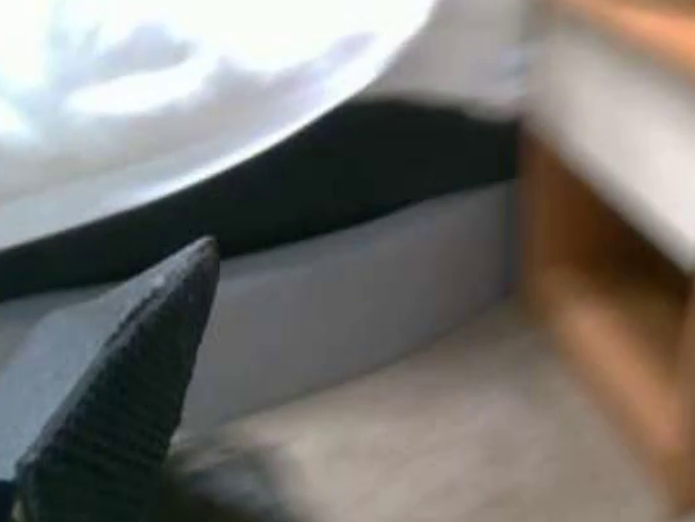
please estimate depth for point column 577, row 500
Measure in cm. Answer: about 79.3 cm
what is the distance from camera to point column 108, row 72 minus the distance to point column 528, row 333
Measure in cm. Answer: about -28.7 cm
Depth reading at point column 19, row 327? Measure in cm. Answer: about 85.1 cm
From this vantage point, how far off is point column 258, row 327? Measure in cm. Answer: about 91.7 cm
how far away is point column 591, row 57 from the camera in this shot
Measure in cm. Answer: about 74.4 cm
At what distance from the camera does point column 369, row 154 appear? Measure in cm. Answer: about 90.0 cm
